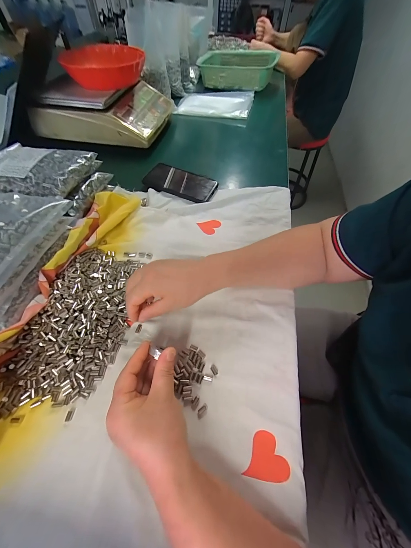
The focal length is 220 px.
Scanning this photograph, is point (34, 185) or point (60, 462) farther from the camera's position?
point (34, 185)

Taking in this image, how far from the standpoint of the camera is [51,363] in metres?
0.272

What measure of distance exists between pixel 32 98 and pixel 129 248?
19.57 inches

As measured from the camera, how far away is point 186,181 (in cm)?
48.4

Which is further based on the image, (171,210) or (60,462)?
(171,210)

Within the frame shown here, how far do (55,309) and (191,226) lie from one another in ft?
0.865

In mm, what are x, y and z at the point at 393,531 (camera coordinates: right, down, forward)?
(248, 340, 285)

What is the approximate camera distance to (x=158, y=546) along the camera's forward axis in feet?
0.636

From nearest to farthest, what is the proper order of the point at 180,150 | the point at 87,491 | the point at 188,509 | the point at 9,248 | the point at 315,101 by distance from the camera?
the point at 188,509 < the point at 87,491 < the point at 9,248 < the point at 180,150 < the point at 315,101

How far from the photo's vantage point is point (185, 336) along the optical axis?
305mm

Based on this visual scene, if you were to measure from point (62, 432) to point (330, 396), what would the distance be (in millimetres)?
454

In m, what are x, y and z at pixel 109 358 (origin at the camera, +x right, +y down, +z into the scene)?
(-0.127, 0.111, 0.286)

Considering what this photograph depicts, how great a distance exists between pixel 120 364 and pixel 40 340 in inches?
4.40

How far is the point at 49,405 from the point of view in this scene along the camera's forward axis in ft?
0.836

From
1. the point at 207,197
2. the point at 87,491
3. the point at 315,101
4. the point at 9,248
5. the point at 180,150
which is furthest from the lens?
the point at 315,101

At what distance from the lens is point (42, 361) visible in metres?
0.273

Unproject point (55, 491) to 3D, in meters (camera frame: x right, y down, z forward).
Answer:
(-0.150, 0.217, 0.216)

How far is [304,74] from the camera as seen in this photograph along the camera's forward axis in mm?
958

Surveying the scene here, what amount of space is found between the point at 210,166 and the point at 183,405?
93.8cm

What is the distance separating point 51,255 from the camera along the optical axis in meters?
0.337

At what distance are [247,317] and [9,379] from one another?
32.0 cm

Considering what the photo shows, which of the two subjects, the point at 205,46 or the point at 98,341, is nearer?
the point at 98,341

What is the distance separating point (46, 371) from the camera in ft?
0.883
